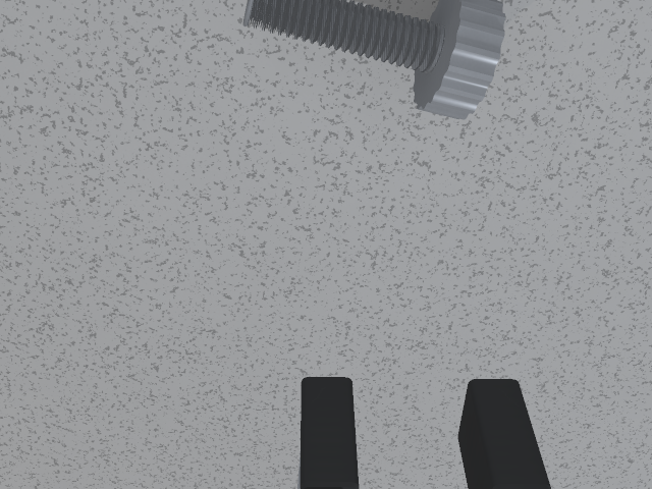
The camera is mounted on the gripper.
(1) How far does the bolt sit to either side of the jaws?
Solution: The lateral shift required before the jaws line up with the bolt is 0.023 metres to the right.
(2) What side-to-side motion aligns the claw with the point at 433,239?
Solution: For the fingers to line up with the point at 433,239, the hand should shift 0.034 metres to the right.
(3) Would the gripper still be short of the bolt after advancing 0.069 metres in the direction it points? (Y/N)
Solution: Y
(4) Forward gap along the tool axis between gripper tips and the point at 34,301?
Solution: The gripper's remaining advance to be level with the point at 34,301 is 0.163 metres.
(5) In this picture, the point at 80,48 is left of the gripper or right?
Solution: In the photo, the point at 80,48 is found to the left of the gripper.
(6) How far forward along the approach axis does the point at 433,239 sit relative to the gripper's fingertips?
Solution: The approach-axis offset between the TCP and the point at 433,239 is 0.165 metres.
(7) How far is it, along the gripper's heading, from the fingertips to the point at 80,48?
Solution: Along the gripper's pointing direction, the point at 80,48 lies ahead of the fingertips by 0.160 metres.
